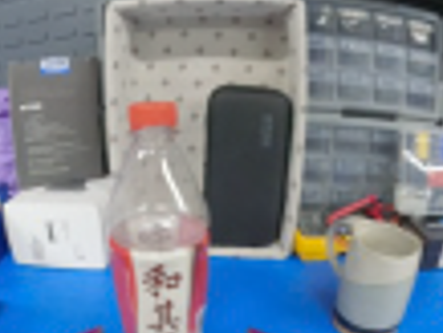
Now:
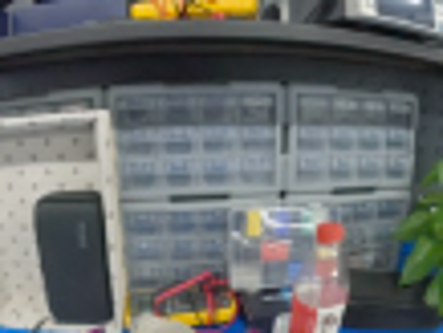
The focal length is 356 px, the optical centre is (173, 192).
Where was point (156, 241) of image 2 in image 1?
[321, 159]
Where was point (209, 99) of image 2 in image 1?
[381, 16]
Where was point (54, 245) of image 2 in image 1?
[229, 143]
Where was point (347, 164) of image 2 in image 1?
out of view
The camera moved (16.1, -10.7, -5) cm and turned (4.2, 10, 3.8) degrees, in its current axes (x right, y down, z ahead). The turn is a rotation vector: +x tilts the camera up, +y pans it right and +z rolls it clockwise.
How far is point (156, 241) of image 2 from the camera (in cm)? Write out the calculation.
In image 1: (321, 159)
Lens distortion: too large to triangulate
Depth by eye ≈ 59.0 cm
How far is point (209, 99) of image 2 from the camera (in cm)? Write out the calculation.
In image 1: (381, 16)
Lens distortion: too large to triangulate
Depth by eye ≈ 52.7 cm
